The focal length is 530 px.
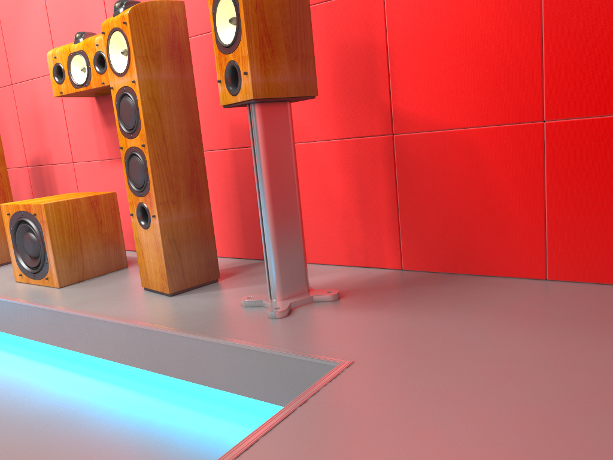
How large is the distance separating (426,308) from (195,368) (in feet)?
2.27

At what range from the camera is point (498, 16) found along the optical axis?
63.9 inches

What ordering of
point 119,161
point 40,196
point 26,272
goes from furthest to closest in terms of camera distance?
1. point 40,196
2. point 119,161
3. point 26,272

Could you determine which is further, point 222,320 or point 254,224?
point 254,224

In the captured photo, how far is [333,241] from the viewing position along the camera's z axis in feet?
6.99

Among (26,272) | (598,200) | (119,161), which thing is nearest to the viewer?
(598,200)

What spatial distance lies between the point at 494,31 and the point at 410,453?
131 cm

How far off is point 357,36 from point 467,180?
0.65 meters

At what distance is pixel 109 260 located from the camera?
241 cm

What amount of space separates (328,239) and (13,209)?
1.38m

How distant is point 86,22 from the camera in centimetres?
272

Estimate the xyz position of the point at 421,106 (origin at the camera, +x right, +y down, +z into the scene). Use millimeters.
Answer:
(392, -421, 1817)

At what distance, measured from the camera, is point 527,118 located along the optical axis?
1.64 metres

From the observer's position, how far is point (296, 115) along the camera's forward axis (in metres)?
2.11

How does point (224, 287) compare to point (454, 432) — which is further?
point (224, 287)

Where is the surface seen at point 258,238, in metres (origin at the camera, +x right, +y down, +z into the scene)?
(-0.21, 0.04, 2.36)

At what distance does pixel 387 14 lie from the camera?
182cm

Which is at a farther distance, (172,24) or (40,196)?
(40,196)

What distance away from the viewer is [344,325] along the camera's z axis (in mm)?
1480

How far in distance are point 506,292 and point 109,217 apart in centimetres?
171

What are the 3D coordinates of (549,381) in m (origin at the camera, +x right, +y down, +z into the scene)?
(0.49, 0.30, 1.06)

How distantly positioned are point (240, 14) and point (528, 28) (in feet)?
2.80

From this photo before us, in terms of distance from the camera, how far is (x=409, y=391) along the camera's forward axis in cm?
108
